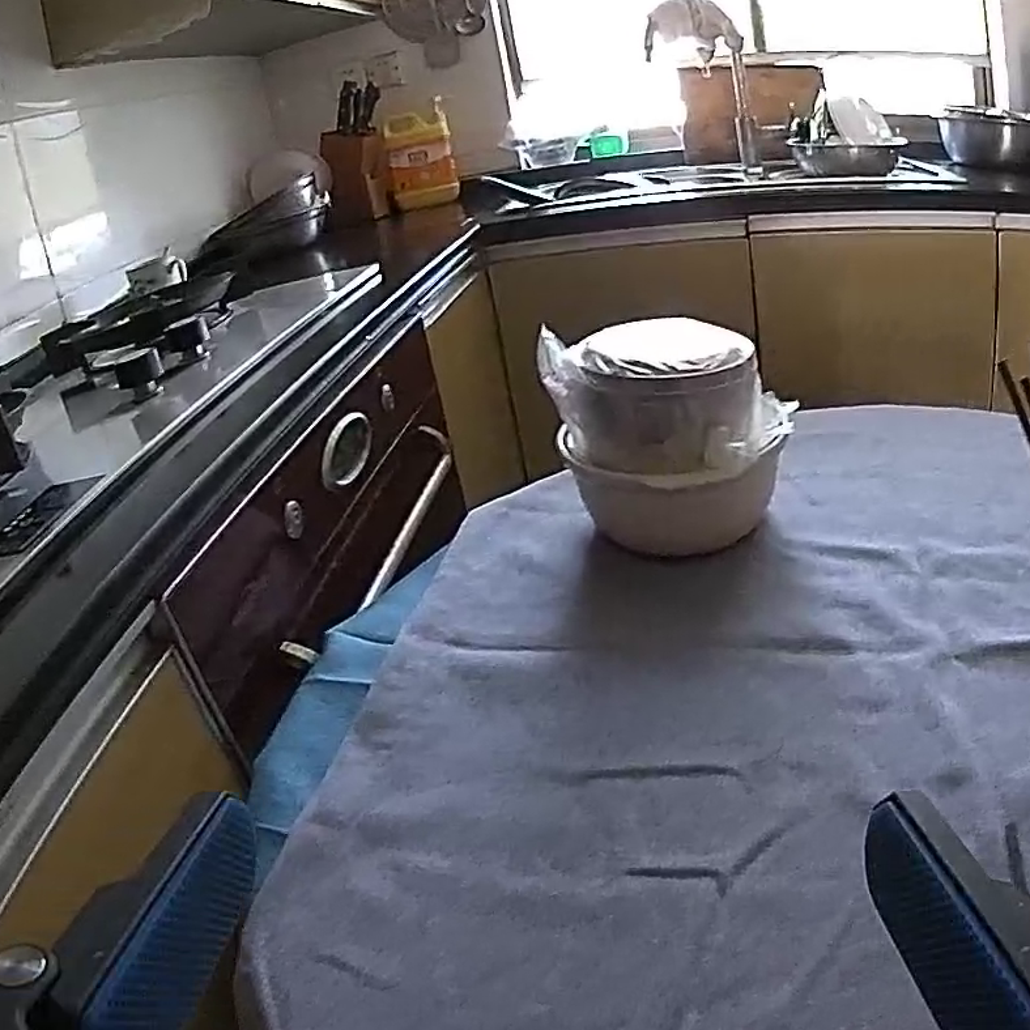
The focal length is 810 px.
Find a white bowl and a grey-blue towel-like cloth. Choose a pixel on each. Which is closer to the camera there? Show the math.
White bowl: at (703, 510), depth ≈ 58.1 cm
Grey-blue towel-like cloth: at (588, 1017), depth ≈ 32.6 cm
Comparison: 32.6 < 58.1
Closer to the camera: grey-blue towel-like cloth
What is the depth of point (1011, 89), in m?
1.39
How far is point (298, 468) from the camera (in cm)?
62.1
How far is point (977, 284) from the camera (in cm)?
114.3
